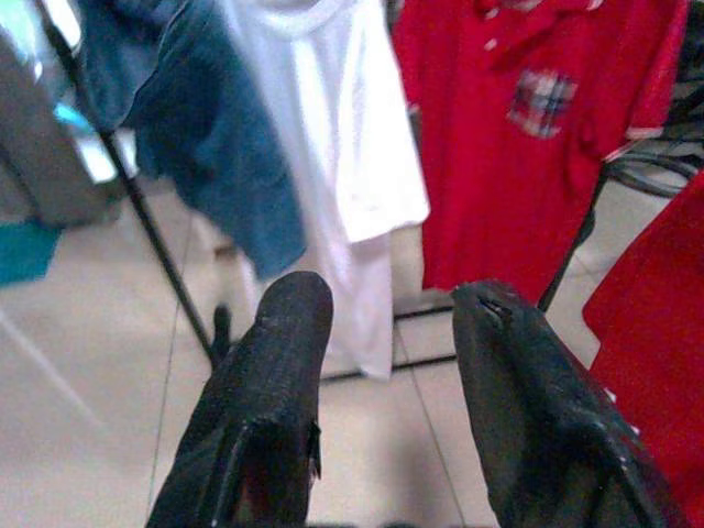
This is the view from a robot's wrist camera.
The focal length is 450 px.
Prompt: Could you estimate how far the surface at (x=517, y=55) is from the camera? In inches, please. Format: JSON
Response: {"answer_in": 24.0}

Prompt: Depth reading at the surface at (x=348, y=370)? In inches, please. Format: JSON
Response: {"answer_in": 39.8}

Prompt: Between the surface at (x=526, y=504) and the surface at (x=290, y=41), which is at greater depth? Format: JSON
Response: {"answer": "surface at (x=290, y=41)"}

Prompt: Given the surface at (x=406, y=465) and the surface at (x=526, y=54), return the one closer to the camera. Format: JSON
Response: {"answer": "surface at (x=526, y=54)"}

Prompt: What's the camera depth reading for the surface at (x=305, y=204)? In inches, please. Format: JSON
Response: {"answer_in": 25.3}

